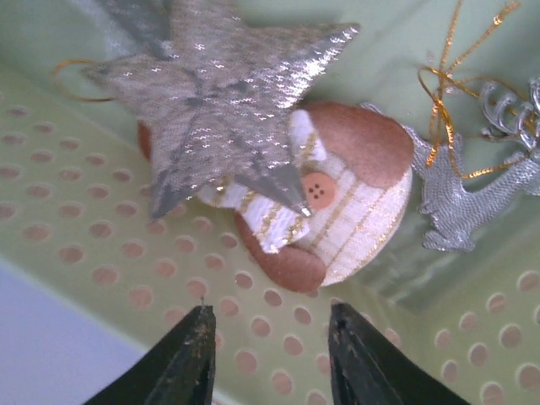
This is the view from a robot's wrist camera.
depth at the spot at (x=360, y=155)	11.8cm
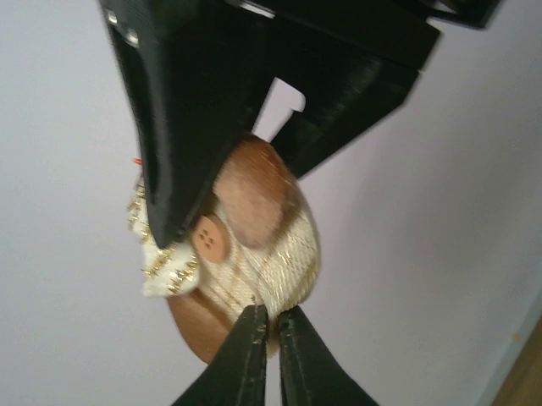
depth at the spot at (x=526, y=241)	45.5cm
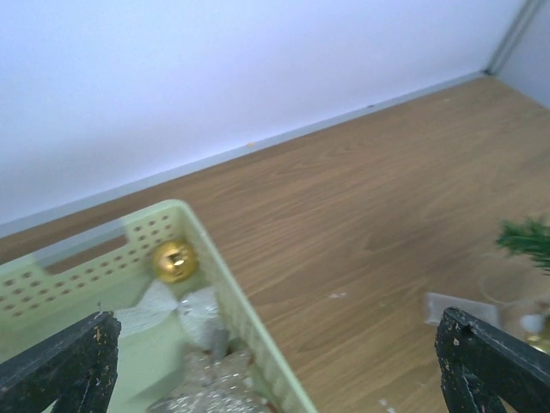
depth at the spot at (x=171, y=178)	49.9cm
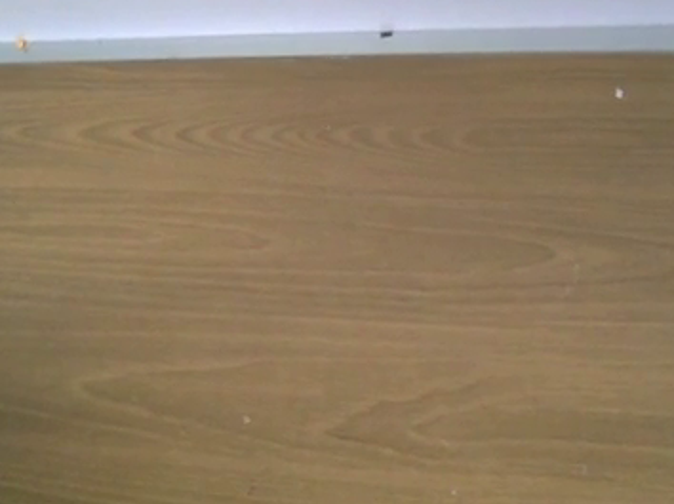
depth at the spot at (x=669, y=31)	46.5cm
